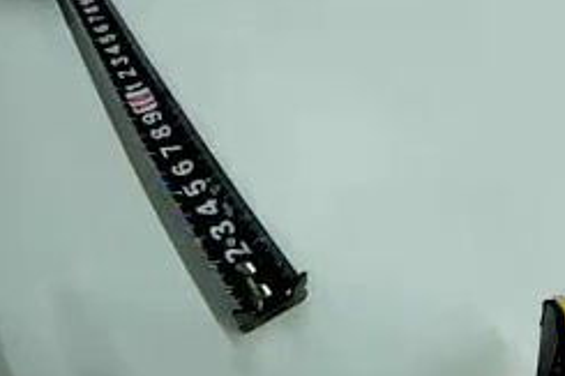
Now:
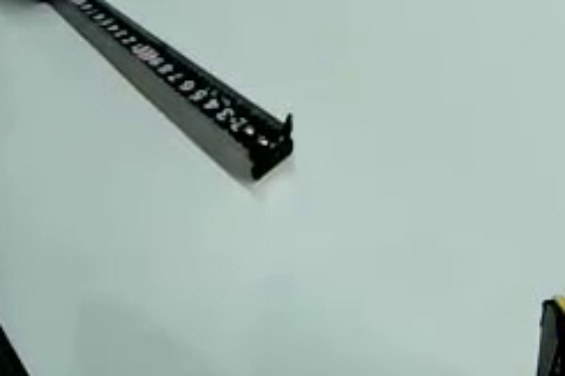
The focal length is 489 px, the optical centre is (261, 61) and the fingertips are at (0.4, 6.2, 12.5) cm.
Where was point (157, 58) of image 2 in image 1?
[129, 70]
